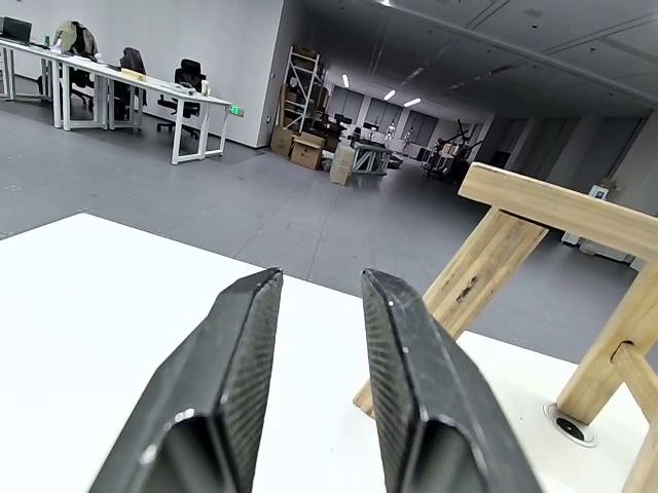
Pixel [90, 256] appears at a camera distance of 395mm.
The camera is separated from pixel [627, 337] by 315mm.
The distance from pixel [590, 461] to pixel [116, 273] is 570mm.
